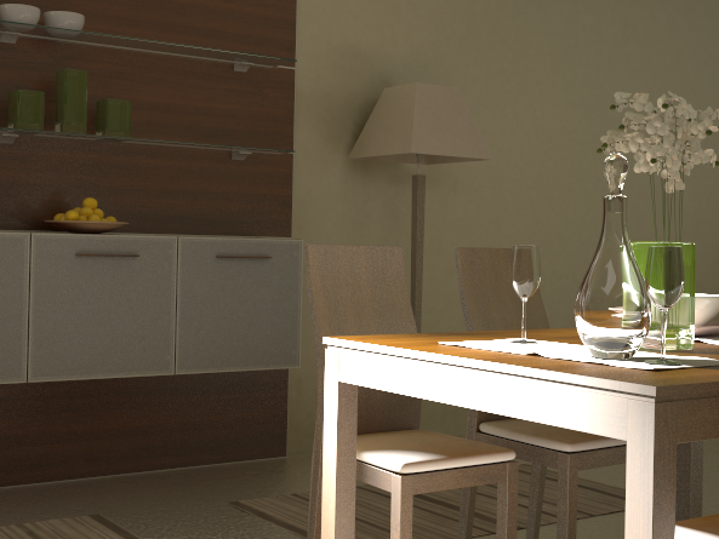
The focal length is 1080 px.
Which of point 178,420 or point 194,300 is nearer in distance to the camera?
point 194,300

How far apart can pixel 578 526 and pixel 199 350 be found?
1.65 m

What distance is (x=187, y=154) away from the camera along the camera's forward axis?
477 centimetres

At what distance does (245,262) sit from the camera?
4.57 metres

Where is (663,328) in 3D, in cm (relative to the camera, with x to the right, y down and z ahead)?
(60, 12, 216)

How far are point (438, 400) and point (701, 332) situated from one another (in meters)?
0.89

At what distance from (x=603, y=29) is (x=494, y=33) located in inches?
34.8

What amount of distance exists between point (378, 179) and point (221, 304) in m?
1.31

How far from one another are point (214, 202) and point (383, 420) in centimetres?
198

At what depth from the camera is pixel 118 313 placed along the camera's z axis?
4.23 metres

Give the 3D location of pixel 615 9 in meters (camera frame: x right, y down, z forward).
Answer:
(1.53, -1.56, 6.45)

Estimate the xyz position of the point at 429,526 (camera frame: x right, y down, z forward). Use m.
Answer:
(0.25, 0.93, 3.94)

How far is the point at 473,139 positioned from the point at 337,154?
0.68 metres

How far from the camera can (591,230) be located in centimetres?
638

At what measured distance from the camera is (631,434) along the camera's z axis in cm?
189

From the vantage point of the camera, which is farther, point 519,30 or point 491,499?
point 519,30

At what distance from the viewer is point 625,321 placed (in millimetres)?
2184

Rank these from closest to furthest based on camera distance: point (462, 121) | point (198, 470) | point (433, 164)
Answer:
point (198, 470) → point (462, 121) → point (433, 164)

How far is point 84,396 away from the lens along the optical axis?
452cm

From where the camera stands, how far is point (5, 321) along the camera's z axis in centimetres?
397

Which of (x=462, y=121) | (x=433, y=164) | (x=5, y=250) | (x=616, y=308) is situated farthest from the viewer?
(x=433, y=164)

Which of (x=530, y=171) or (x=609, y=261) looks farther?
(x=530, y=171)

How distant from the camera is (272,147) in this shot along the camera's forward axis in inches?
198
